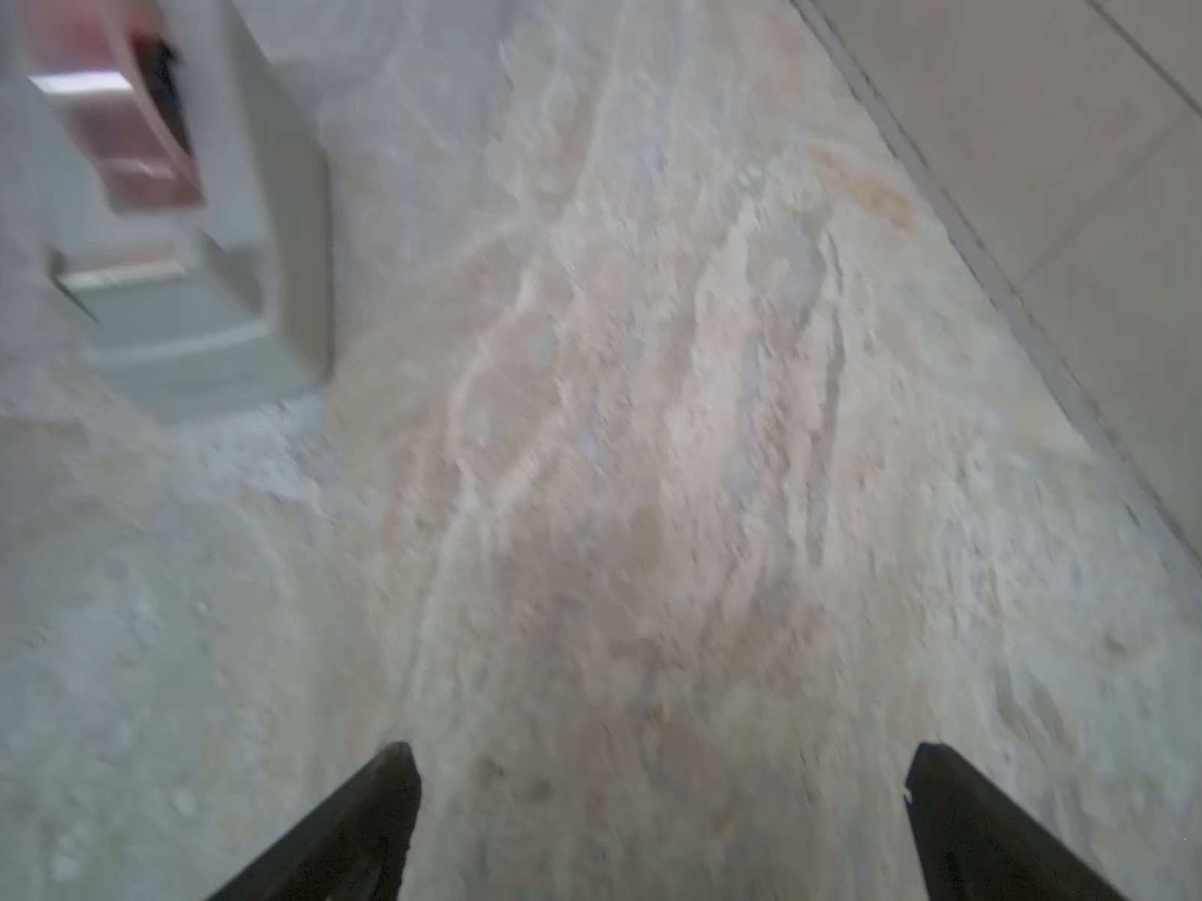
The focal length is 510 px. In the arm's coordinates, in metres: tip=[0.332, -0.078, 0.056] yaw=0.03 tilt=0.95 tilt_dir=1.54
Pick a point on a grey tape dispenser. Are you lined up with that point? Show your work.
Grey tape dispenser: at (197, 257)
Spot straight below the gripper: (652, 759)
Gap right in the picture ≈ -0.115 m
Gap up in the picture ≈ 0.099 m
Picture right, in the arm's axes = (cos(yaw), sin(yaw)) = (cos(0.03), sin(0.03)) = (1.000, 0.030)
Picture up, in the arm's axes = (-sin(yaw), cos(yaw)) = (-0.030, 1.000)
Move = gap right × picture right + gap up × picture up = -0.115 × (1.000, 0.030) + 0.099 × (-0.030, 1.000) = (-0.118, 0.096) m
Target = tip + move = (0.332, -0.078) + (-0.118, 0.096) = (0.214, 0.018) m
Length of the move = √((-0.118)² + 0.096²) = 0.152 m
Lined up (within 0.02 m)? 0.152 ≥ 0.02, so no
